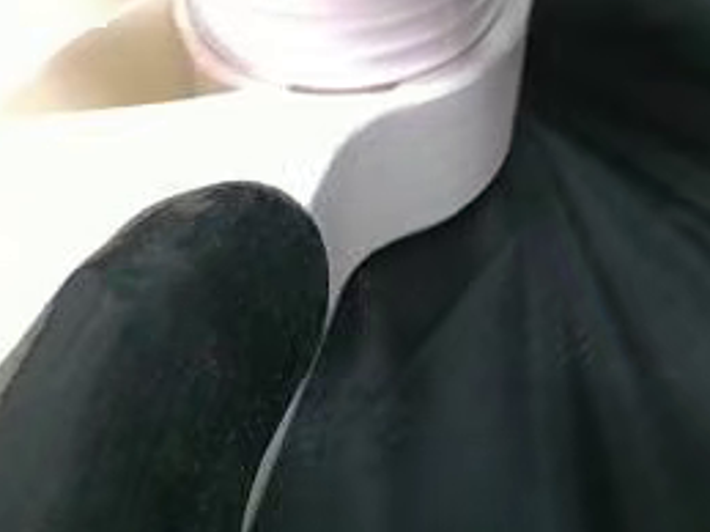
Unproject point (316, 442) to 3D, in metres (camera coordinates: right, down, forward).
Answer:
(-0.004, 0.022, 0.147)

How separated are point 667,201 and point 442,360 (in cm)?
4.5

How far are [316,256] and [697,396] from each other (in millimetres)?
69

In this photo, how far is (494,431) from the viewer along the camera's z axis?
147mm

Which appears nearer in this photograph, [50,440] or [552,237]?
[50,440]

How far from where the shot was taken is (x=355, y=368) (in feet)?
0.502

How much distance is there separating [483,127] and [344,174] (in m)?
0.023

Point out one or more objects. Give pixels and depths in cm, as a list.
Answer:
- corner socket (379, 119): 14.4 cm

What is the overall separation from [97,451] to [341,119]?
85 millimetres

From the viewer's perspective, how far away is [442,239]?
165 mm

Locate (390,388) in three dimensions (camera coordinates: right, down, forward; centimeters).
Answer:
(0.5, 1.6, 15.1)

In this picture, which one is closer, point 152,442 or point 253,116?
point 152,442

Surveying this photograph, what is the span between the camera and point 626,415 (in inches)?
5.83

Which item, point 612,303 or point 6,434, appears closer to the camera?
point 6,434

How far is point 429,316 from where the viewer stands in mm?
157

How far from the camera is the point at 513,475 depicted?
0.144m

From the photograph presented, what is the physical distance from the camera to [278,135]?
0.148 m

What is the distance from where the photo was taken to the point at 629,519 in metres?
0.141
